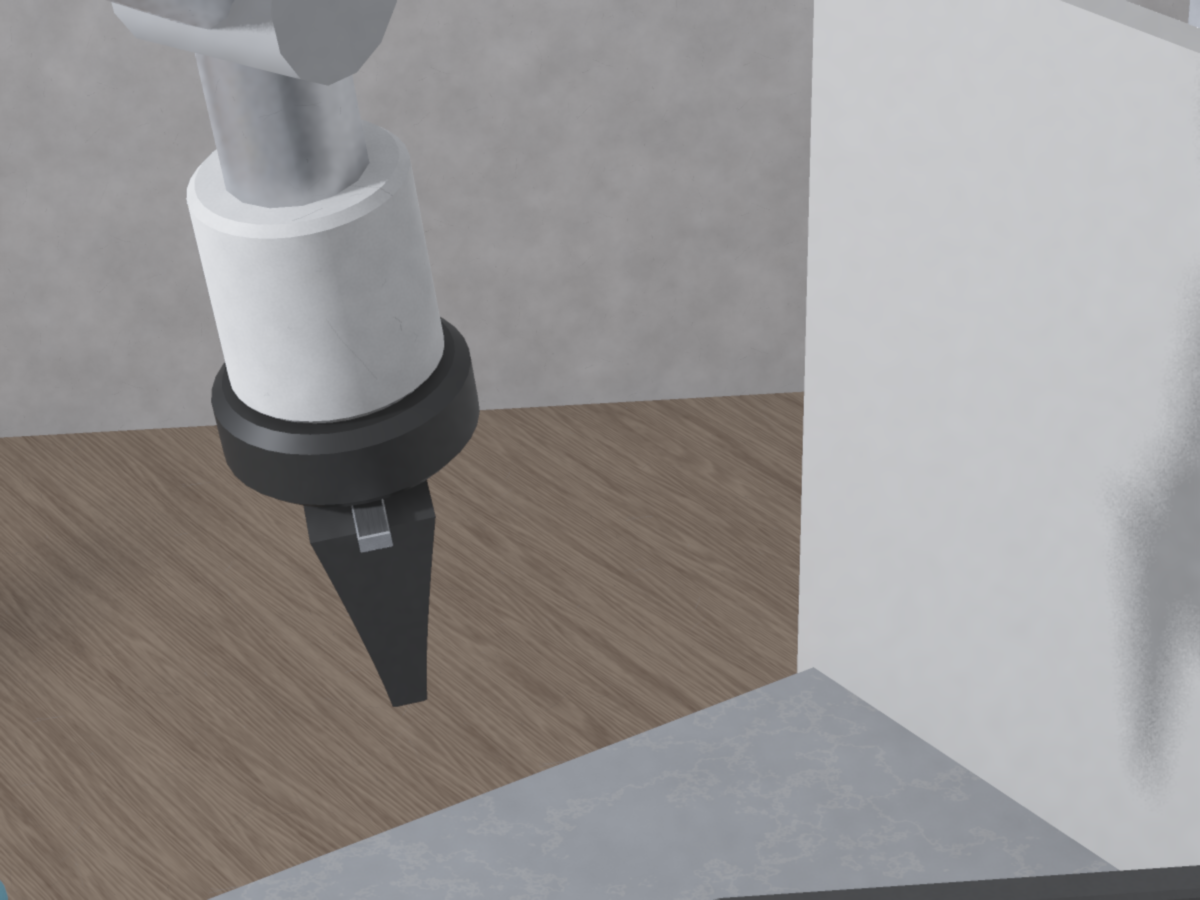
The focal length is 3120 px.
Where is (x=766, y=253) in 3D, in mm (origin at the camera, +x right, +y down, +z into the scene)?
(179, -211, 3353)

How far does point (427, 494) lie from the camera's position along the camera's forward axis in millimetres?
999

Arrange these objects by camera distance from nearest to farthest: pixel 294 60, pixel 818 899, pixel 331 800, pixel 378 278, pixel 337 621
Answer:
pixel 818 899, pixel 294 60, pixel 378 278, pixel 331 800, pixel 337 621

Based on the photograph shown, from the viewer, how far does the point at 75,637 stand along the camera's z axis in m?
2.96

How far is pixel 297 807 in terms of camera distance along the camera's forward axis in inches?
106.30

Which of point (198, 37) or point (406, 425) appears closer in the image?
point (198, 37)

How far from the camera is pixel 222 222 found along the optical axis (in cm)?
94.1

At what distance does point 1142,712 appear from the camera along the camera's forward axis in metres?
1.27

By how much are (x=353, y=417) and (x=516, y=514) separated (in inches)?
86.86

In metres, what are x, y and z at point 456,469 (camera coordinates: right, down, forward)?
(-0.150, 0.020, 3.271)

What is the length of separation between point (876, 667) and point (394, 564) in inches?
18.34

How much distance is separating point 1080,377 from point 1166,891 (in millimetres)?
790

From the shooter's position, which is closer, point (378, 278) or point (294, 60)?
point (294, 60)

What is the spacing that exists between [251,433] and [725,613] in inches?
80.10

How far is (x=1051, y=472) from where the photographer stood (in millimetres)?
1280

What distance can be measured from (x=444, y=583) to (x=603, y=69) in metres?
0.58

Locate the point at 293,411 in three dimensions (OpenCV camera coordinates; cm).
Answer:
(-9.5, -1.2, 97.3)

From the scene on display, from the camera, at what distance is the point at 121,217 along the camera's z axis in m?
3.25

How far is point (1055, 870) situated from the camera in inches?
51.69

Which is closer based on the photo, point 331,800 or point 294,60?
point 294,60

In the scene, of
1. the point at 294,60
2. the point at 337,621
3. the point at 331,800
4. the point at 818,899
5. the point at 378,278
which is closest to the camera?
the point at 818,899

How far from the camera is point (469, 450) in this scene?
331.0cm

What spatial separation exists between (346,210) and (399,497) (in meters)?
0.11
